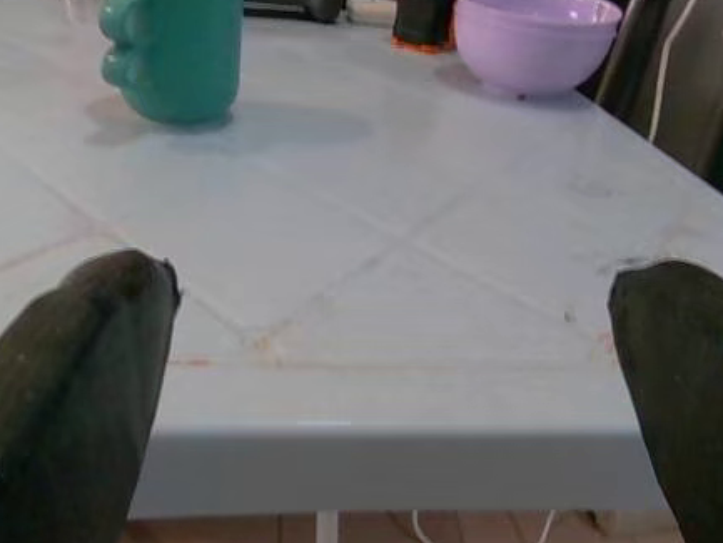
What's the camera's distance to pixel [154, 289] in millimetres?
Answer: 91 mm
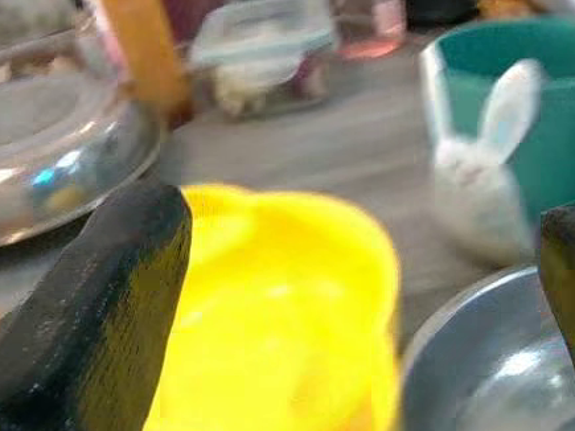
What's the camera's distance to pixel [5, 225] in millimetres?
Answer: 301 mm
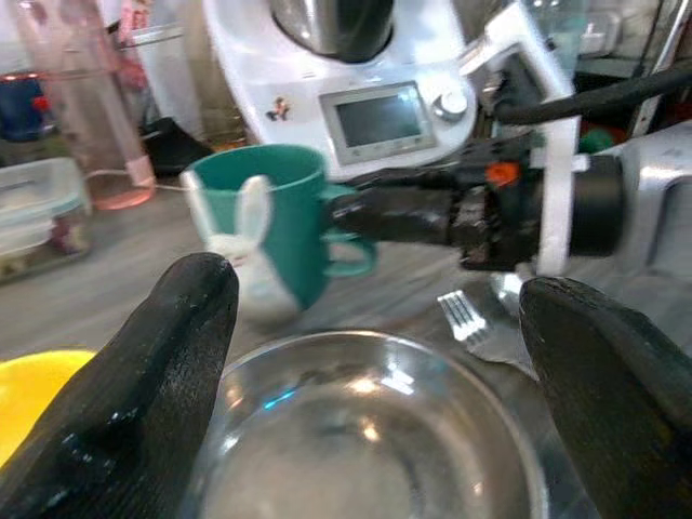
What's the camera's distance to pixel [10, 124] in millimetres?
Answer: 493 mm
